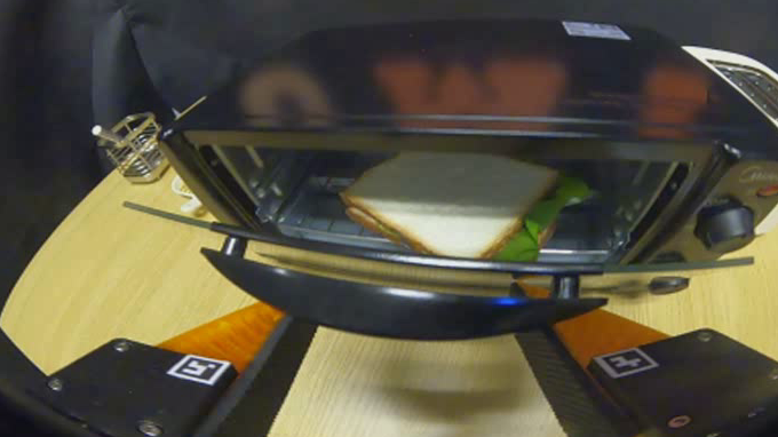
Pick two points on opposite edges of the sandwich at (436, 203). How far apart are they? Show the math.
Physical size ≈ 15.8 cm
Opposite edges: (340, 196), (560, 212)
Size in pixels = sqrt((560 - 340)^2 + (212 - 196)^2) = 221 px
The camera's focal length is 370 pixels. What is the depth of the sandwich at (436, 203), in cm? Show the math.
Distance = focal length * physical size / size in pixels = 370 * 15.8 / 221 = 26.5 cm
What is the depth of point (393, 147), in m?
0.178
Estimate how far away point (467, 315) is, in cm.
9.0
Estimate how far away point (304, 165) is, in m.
0.340
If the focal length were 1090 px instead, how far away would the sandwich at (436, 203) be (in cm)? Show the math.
Distance = focal length * physical size / size in pixels = 1090 * 15.8 / 221 = 77.9 cm
